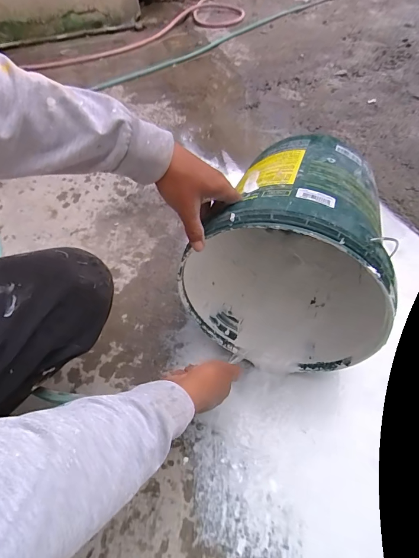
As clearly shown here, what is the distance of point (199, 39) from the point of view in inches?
69.95

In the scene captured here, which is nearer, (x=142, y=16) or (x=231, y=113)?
(x=231, y=113)

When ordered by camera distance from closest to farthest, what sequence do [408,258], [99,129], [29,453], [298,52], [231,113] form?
[29,453] → [99,129] → [408,258] → [231,113] → [298,52]

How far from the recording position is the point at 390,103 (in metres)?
1.14

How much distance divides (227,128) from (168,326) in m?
0.84

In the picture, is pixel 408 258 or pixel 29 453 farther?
pixel 408 258

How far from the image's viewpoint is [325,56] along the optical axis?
1.44 metres

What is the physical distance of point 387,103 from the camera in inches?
44.79

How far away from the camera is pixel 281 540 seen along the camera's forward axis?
455 mm

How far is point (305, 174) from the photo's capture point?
1.594 ft

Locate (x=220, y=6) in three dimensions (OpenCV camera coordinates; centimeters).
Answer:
(6.3, -157.8, 195.6)

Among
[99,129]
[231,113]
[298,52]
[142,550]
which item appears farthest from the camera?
[298,52]

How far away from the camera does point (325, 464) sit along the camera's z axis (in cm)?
50.2

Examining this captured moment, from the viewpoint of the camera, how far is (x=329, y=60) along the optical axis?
1418 millimetres

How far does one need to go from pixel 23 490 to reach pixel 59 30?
2.34 metres

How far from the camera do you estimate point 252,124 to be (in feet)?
4.00

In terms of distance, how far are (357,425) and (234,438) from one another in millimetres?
193

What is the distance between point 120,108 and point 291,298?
47.4 centimetres

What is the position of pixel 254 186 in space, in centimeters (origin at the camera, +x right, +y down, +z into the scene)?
(6.6, -13.7, 49.9)

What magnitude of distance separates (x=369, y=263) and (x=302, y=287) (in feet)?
0.99

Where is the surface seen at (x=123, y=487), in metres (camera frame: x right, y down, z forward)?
(-0.067, 0.164, 0.265)

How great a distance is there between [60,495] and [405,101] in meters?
1.40

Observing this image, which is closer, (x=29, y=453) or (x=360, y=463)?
(x=29, y=453)
